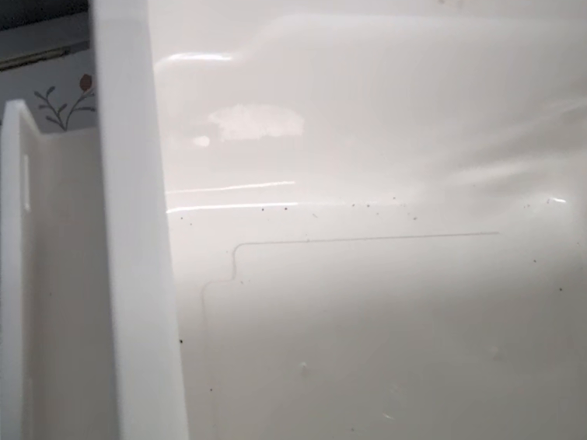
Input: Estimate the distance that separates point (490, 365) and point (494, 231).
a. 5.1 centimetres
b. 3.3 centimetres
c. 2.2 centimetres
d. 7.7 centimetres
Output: d.
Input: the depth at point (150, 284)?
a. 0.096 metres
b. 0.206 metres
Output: a.
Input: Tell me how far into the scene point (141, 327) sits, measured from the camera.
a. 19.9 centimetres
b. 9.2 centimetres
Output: b.
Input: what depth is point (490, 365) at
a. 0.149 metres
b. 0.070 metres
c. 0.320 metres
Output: c.
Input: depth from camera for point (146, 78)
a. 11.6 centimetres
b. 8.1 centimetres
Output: a.
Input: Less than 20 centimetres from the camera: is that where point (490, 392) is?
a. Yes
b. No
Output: b.
